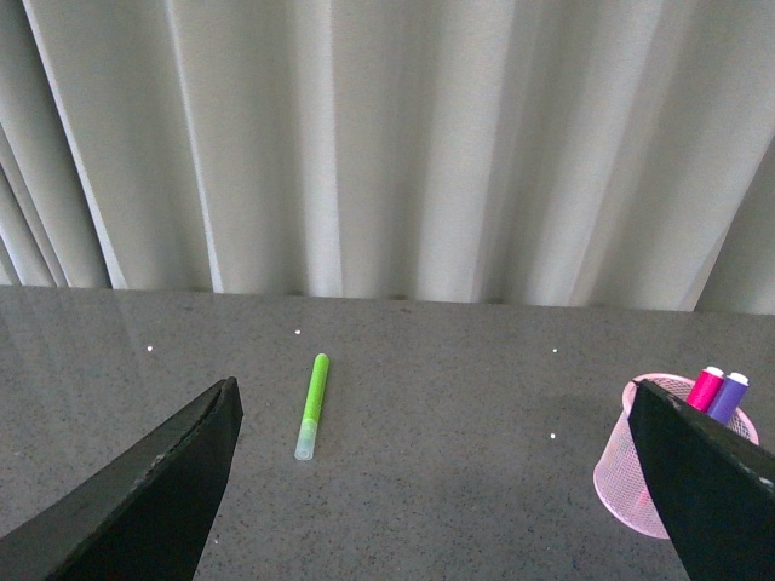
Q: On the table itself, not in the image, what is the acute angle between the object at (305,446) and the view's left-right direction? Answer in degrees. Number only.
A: 88
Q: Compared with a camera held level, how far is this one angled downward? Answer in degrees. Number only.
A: 31
